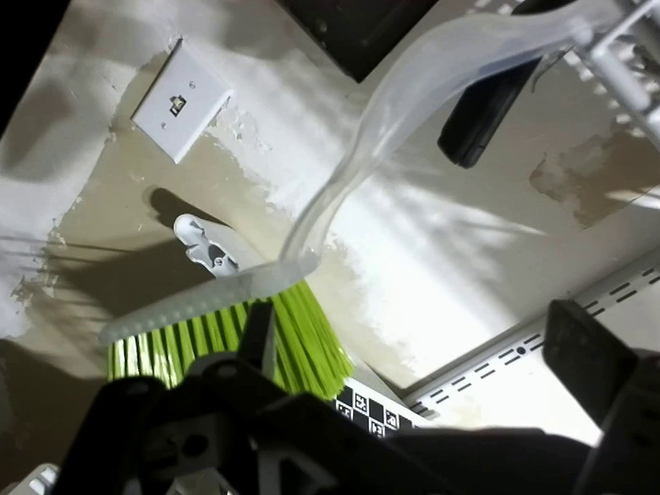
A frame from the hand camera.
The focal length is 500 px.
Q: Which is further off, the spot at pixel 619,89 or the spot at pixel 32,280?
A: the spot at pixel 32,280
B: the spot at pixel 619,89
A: A
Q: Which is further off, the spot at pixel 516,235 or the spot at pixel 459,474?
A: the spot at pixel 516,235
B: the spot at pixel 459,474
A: A
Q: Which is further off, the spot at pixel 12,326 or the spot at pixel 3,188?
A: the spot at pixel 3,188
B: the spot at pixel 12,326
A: B
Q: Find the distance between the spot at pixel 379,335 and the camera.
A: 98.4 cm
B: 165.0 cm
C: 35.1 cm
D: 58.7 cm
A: D
